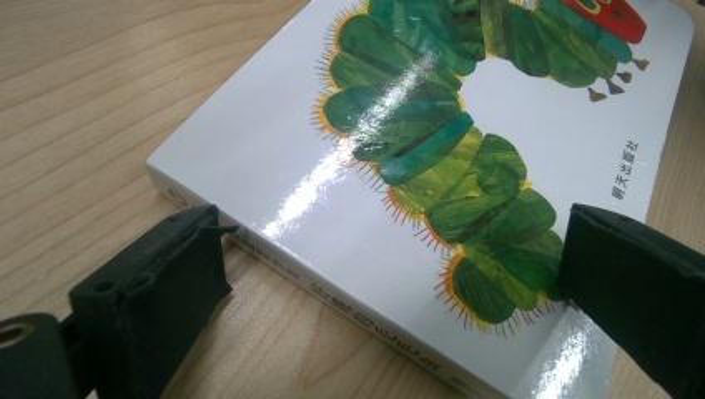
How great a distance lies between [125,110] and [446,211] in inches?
4.27

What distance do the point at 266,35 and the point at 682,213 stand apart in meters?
0.20

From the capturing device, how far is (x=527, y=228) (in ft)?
0.32

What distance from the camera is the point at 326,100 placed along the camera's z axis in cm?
10.3

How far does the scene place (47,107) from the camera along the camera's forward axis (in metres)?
0.11

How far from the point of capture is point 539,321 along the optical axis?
0.283 feet

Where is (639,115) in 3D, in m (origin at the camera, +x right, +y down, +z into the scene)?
(0.115, -0.034, 0.144)

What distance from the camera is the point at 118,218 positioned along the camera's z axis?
10.1cm

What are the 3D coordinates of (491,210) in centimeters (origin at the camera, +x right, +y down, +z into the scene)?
(3.7, 0.3, 9.7)

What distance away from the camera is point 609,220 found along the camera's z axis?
78 millimetres

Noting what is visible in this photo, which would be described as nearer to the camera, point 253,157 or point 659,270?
point 659,270

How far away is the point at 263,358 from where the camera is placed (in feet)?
0.30

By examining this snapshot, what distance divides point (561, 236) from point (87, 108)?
0.492ft

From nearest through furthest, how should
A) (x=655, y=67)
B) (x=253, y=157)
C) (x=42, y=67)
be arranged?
(x=253, y=157) → (x=42, y=67) → (x=655, y=67)

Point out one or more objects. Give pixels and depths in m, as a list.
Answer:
- cover [433, 142]: 0.103 m

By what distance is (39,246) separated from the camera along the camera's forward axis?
93 millimetres

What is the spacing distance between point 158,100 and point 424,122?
9.1 cm

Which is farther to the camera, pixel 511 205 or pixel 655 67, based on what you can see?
pixel 655 67
